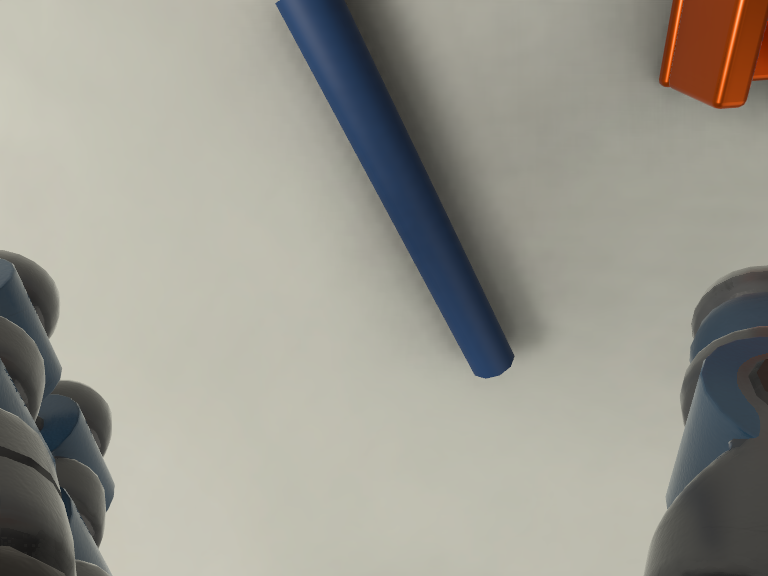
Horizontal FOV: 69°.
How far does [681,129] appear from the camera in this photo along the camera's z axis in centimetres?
16.5

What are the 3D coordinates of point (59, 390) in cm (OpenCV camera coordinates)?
(-6.6, 2.1, 11.4)

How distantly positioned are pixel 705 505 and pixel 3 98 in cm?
18.7

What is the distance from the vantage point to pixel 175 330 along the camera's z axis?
19.8cm

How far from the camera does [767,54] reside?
15.0 cm

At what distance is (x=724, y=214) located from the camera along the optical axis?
0.588 feet

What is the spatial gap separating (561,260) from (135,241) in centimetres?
13.9

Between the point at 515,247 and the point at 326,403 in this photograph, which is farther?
the point at 326,403

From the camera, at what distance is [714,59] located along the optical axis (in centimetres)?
13.1

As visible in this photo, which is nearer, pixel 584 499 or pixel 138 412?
pixel 138 412

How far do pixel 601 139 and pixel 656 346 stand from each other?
8.4cm

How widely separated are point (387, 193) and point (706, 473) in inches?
4.30

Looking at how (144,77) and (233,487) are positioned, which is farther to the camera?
(233,487)

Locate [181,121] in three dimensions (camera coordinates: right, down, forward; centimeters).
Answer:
(-5.8, -4.8, 16.1)

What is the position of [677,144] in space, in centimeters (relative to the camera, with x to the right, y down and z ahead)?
(8.7, -4.3, 16.7)

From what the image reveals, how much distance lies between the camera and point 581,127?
6.45 inches

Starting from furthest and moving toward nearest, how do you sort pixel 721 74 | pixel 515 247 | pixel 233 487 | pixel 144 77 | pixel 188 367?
pixel 233 487
pixel 188 367
pixel 515 247
pixel 144 77
pixel 721 74

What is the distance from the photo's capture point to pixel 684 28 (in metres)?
0.143

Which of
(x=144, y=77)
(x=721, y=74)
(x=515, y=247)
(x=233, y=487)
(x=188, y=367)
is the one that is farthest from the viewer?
(x=233, y=487)

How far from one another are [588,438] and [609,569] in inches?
3.70

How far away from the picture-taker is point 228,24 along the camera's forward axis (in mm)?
148

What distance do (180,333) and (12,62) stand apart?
0.310 feet

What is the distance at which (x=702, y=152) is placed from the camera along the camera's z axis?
0.168m
